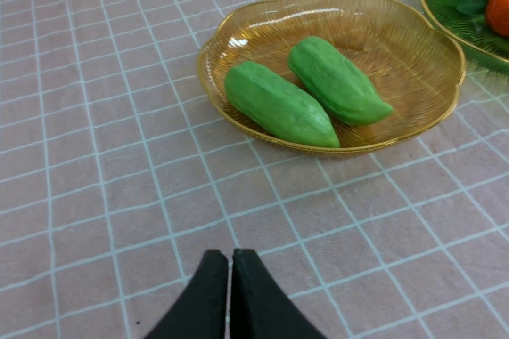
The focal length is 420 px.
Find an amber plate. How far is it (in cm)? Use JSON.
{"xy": [409, 58], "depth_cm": 44.0}
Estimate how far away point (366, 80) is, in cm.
37.6
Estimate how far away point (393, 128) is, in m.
0.386
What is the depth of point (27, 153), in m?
0.418
